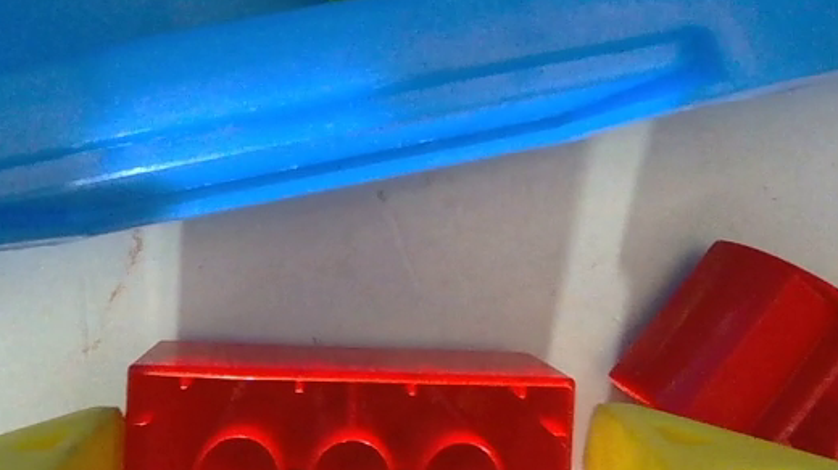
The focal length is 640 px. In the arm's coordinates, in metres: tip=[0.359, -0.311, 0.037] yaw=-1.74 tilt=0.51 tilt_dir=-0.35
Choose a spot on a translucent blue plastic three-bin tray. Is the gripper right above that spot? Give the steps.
Translucent blue plastic three-bin tray: at (621, 2)
Going straight down, the gripper lands at: (358, 439)
Offset right in the picture ≈ 0.023 m
Offset up in the picture ≈ 0.052 m
Picture right, in the arm's axes = (cos(yaw), sin(yaw)) = (cos(-1.74), sin(-1.74)) = (-0.168, -0.986)
Picture up, in the arm's axes = (-sin(yaw), cos(yaw)) = (0.986, -0.168)
Move = offset right × picture right + offset up × picture up = 0.023 × (-0.168, -0.986) + 0.052 × (0.986, -0.168) = (0.047, -0.031) m
Target = tip + move = (0.359, -0.311) + (0.047, -0.031) = (0.406, -0.342) m
Distance to move = √(0.047² + (-0.031)²) = 0.056 m
Lined up (within 0.02 m)? 0.056 ≥ 0.02, so no
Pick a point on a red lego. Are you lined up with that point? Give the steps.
Red lego: at (298, 469)
Going straight down, the gripper lands at: (358, 439)
Offset right in the picture ≈ -0.009 m
Offset up in the picture ≈ -0.003 m
Picture right, in the arm's axes = (cos(yaw), sin(yaw)) = (cos(-1.74), sin(-1.74)) = (-0.168, -0.986)
Picture up, in the arm's axes = (-sin(yaw), cos(yaw)) = (0.986, -0.168)
Move = offset right × picture right + offset up × picture up = -0.009 × (-0.168, -0.986) + (-0.003) × (0.986, -0.168) = (-0.001, 0.009) m
Target = tip + move = (0.359, -0.311) + (-0.001, 0.009) = (0.358, -0.302) m
Distance to move = √((-0.001)² + 0.009²) = 0.009 m
Lined up (within 0.02 m)? 0.009 < 0.02, so yes
